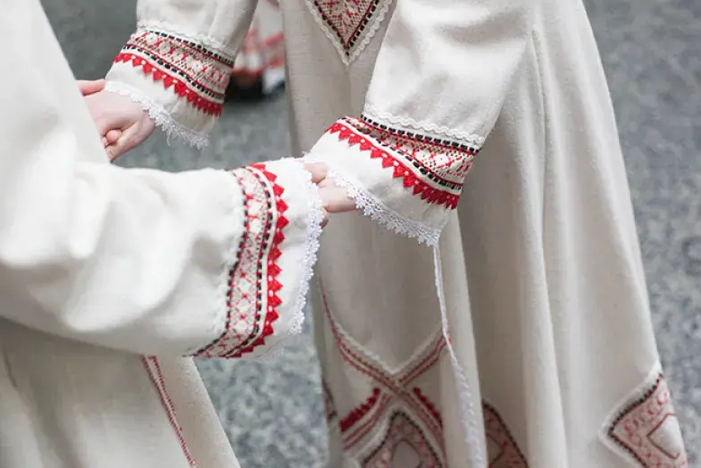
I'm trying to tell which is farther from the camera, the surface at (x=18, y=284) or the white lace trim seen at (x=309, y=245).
The white lace trim seen at (x=309, y=245)
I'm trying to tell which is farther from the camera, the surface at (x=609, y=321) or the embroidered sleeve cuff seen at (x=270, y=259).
The surface at (x=609, y=321)
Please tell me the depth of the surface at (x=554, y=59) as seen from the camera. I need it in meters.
About 1.351 m
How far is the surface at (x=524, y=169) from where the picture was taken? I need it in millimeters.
About 1352 mm
